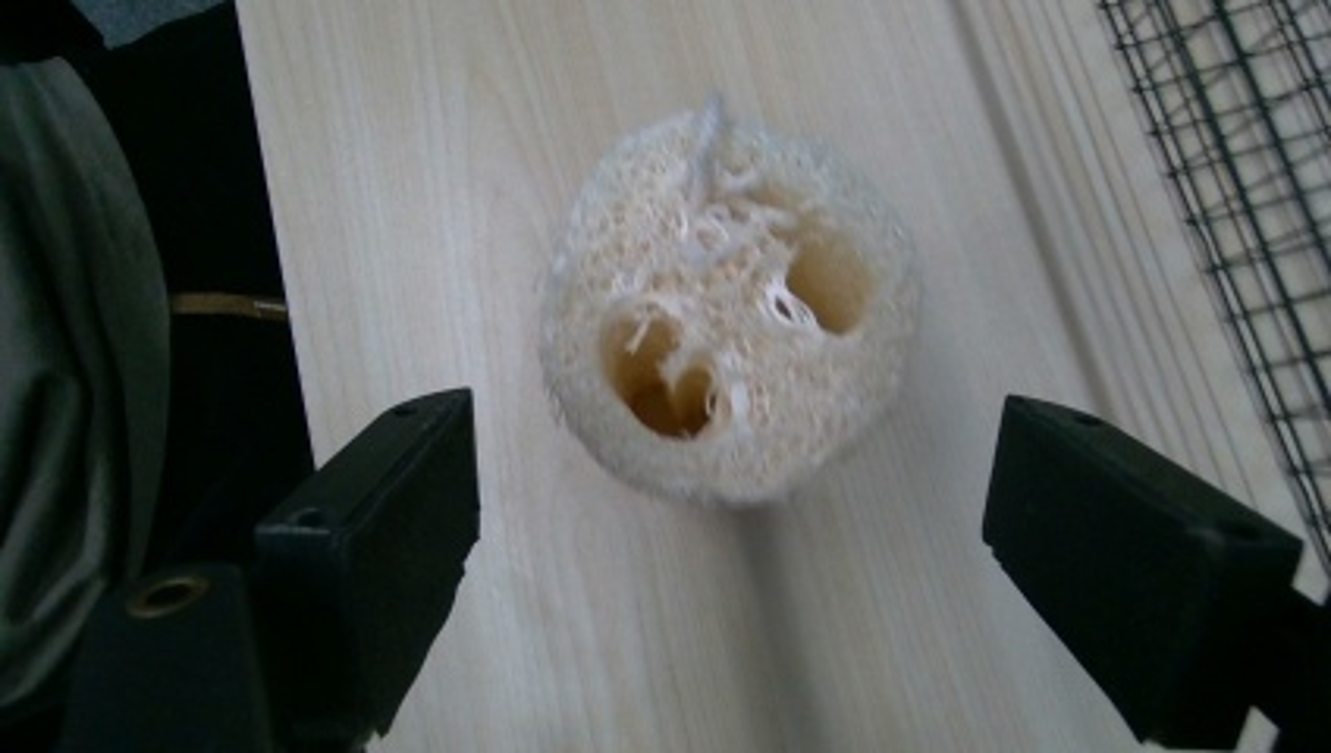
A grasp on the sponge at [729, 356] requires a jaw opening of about 5.8cm.
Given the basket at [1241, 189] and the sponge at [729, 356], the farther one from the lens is the basket.
